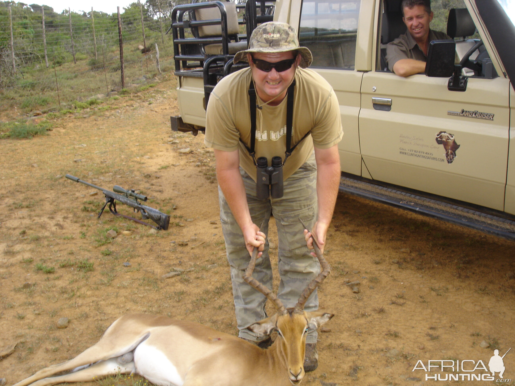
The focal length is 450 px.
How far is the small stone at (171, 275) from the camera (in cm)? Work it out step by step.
Edge pixels: (161, 277), (180, 272)
Physical size ≈ 18.8 cm
Apparent size = √((180 − 161)² + (277 − 272)²) = 20 px
Distance = focal length × physical size / apparent size = 450 × 18.8 / 20 = 423.0 cm
